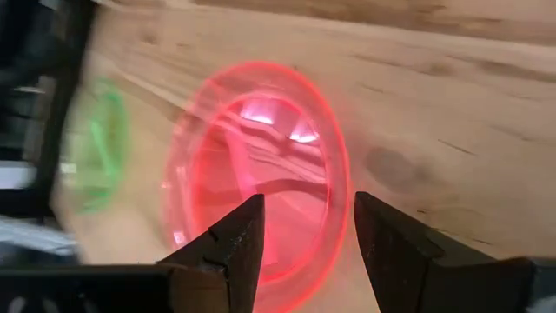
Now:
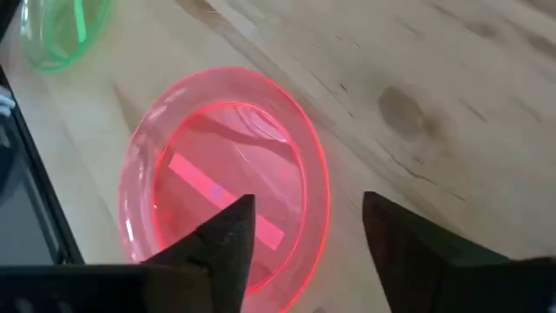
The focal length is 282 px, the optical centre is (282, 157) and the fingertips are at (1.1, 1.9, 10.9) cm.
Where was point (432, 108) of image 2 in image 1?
[417, 155]
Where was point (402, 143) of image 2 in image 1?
[401, 196]
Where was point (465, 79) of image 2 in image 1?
[436, 119]
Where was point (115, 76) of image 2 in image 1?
[141, 195]
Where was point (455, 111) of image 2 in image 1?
[440, 152]
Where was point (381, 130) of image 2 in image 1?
[380, 190]
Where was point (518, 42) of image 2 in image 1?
[470, 71]
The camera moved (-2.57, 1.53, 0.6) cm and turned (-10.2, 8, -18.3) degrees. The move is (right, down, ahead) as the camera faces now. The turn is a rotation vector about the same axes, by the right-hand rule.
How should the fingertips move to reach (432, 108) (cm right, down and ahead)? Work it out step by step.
Match in image 1: (417, 155)
Lens distortion: small
Without the rotation = (417, 155) rotated by (10.2, -8, 18.3) degrees = (374, 141)
Disparity in x = 374 - 432 = -58 px
Pixels from centre = 374 - 282 = 92 px
Depth = (focal length · move right - pixels from centre · move ahead) / disparity = (282 · (-2.57) - 92 · 0.6) / (-58) = (-724.74 - 55.2) / (-58) = -779.94 / (-58) = 13.4 cm
Right of the camera = (x - centre x) · depth / focal length = (432 - 282) · 13.4 / 282 = 7.1 cm
Down from the camera = (y - centre y) · depth / focal length = (108 - 157) · 13.4 / 282 = -2.3 cm
From the fingertips = (right, down, depth) - fingertips = (7.1, -2.3, 13.4) - (1.1, 1.9, 10.9) = (6.0, -4.2, 2.5) cm
Would the fingertips close on that exact spot? no
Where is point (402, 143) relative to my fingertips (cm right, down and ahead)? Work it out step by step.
Match in image 1: (401, 196)
Lens distortion: small
Without the rotation = (401, 196) rotated by (10.2, -8, 18.3) degrees = (347, 173)
Disparity in x = 347 - 402 = -55 px
Pixels from centre = 347 - 282 = 65 px
Depth = (focal length · move right - pixels from centre · move ahead) / disparity = (282 · (-2.57) - 65 · 0.6) / (-55) = (-724.74 - 39) / (-55) = -763.74 / (-55) = 13.9 cm
Right of the camera = (x - centre x) · depth / focal length = (402 - 282) · 13.9 / 282 = 5.9 cm
Down from the camera = (y - centre y) · depth / focal length = (143 - 157) · 13.9 / 282 = -0.7 cm
From the fingertips = (right, down, depth) - fingertips = (5.9, -0.7, 13.9) - (1.1, 1.9, 10.9) = (4.8, -2.6, 3.0) cm
Would the fingertips close on that exact spot? no
